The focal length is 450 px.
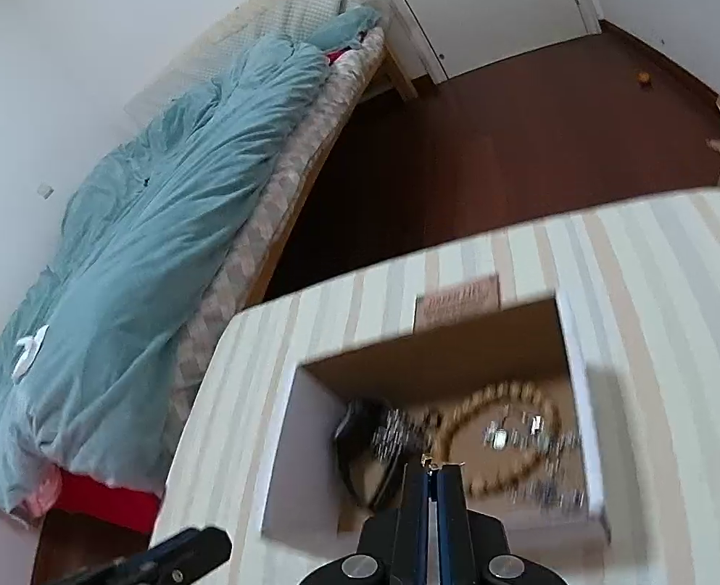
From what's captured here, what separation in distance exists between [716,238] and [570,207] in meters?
0.84

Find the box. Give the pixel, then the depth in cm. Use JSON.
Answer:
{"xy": [283, 451], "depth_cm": 25.6}

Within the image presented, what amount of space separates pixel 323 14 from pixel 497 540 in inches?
88.21

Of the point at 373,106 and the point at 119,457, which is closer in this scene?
the point at 119,457

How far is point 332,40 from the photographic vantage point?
156.0cm

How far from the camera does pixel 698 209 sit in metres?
0.28

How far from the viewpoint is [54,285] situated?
1396 mm

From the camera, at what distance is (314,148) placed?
1010 mm

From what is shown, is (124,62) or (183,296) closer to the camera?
(183,296)

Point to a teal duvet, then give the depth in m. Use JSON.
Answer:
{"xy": [159, 262], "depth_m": 0.569}

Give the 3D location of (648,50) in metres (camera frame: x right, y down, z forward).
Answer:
(1.064, -1.028, 1.314)

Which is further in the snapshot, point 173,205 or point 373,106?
point 373,106

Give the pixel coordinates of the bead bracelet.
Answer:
[500,444]

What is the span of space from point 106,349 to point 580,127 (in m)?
1.41

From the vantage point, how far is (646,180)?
37.45 inches

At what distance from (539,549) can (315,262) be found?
1340 millimetres

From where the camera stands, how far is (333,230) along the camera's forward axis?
158.8 cm

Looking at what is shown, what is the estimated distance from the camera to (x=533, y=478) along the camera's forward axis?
8.74 inches

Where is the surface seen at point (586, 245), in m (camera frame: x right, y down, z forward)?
(0.176, -0.042, 0.321)

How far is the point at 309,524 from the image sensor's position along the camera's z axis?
24.8 centimetres
